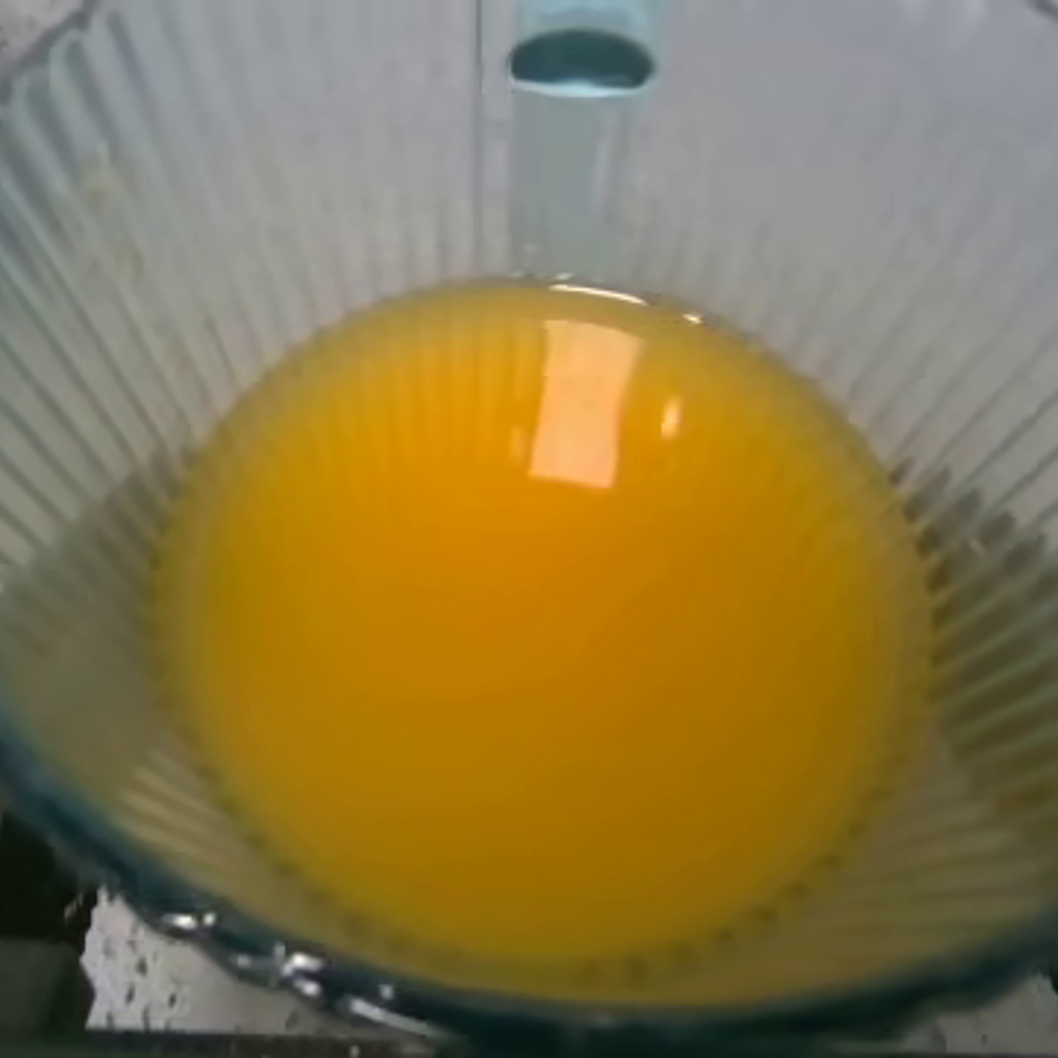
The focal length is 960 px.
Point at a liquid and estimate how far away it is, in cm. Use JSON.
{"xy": [548, 618], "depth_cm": 11.6}
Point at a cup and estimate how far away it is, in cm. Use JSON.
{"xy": [592, 501], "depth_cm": 12.4}
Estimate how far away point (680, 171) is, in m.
0.135
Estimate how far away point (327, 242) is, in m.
0.131
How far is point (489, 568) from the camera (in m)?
0.119
